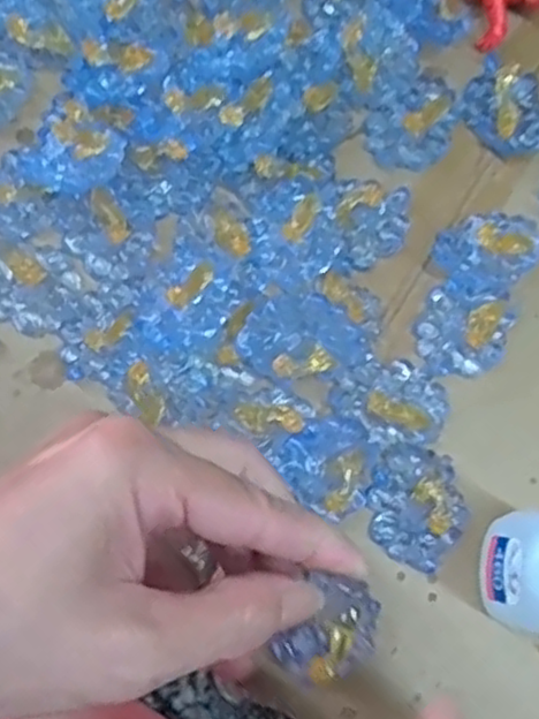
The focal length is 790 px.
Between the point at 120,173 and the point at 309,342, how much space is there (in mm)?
89

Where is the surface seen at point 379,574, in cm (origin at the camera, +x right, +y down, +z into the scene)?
(3.6, 7.0, 25.7)

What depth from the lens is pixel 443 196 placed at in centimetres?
28.9

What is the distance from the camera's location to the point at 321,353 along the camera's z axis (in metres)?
0.253

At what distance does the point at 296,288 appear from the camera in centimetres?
26.5

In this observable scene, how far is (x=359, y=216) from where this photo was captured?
27.9cm

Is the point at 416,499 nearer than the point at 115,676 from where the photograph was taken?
No

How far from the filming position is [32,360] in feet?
0.888

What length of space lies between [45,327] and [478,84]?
0.588 ft

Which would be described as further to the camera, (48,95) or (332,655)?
(48,95)

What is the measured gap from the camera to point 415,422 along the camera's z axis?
10.28 inches

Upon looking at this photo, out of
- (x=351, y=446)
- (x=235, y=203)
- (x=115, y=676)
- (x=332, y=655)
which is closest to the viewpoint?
(x=115, y=676)

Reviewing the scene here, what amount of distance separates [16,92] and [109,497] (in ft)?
0.574

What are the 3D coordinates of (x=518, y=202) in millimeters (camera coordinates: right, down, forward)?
(90, -56, 292)

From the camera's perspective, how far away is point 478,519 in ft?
0.855

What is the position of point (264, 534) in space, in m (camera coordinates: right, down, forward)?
(-0.001, 0.045, 0.202)

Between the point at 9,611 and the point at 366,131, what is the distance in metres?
0.207

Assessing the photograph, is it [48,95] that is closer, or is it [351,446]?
[351,446]

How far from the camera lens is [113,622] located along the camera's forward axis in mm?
176

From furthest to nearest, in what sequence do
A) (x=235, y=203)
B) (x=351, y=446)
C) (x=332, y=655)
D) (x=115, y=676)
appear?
(x=235, y=203) → (x=351, y=446) → (x=332, y=655) → (x=115, y=676)

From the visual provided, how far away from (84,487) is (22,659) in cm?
4.0

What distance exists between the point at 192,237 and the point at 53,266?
0.049 metres

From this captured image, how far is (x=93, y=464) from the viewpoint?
0.184 meters
